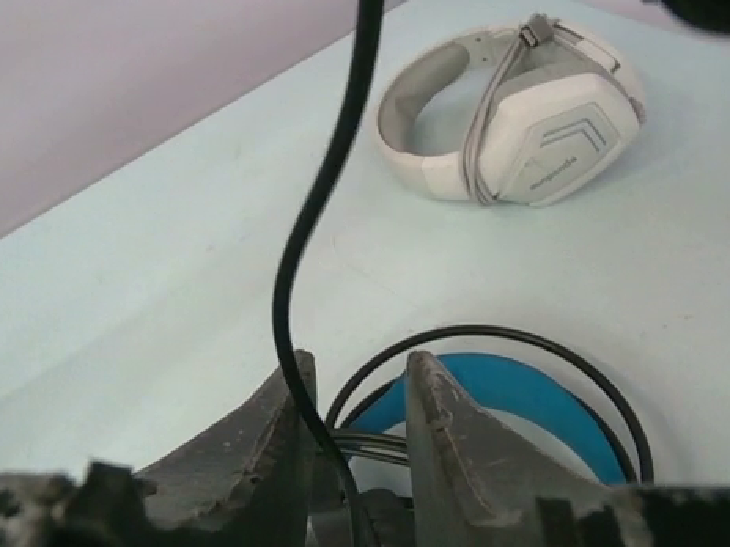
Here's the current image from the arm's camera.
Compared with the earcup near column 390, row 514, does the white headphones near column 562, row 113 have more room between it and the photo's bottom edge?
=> yes
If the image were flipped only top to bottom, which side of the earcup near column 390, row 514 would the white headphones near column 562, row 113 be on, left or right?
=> right
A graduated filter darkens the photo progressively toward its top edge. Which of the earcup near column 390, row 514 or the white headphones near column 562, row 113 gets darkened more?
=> the white headphones
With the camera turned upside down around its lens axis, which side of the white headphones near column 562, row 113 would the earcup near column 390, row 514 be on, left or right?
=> right
